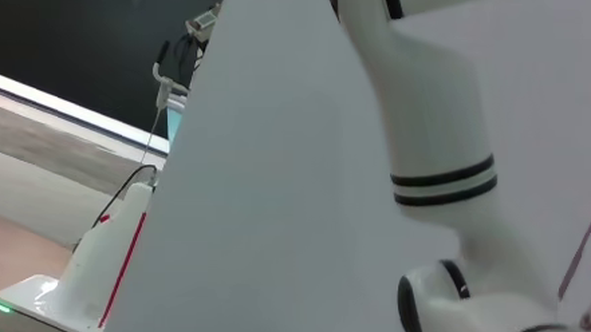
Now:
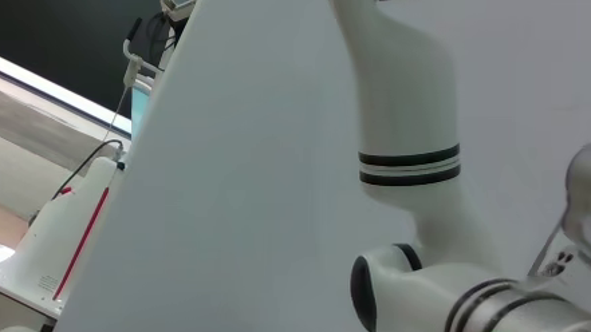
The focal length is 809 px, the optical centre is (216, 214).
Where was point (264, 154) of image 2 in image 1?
[286, 177]
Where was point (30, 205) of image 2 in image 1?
[72, 233]
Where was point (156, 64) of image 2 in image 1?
[186, 85]
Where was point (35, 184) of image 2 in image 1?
[77, 211]
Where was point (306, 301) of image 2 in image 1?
[338, 322]
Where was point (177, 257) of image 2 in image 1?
[207, 286]
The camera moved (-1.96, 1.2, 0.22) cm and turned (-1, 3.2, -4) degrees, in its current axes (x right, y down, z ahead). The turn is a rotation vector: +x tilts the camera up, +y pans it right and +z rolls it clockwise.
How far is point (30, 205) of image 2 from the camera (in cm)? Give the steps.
Same point in image 1: (72, 233)
Lens distortion: small
With the camera's turn undone = (72, 233) rotated by (1, -3.2, 4) degrees = (24, 207)
Disparity in x = 24 − 30 = -6 px, too small to triangulate
Depth ≈ 302.8 cm
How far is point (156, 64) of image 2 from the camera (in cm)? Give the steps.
Same point in image 1: (186, 85)
Lens distortion: small
With the camera's turn undone = (186, 85) rotated by (1, -3.2, 4) degrees = (150, 67)
Disparity in x = 150 − 156 = -6 px, too small to triangulate
Depth ≈ 270.6 cm
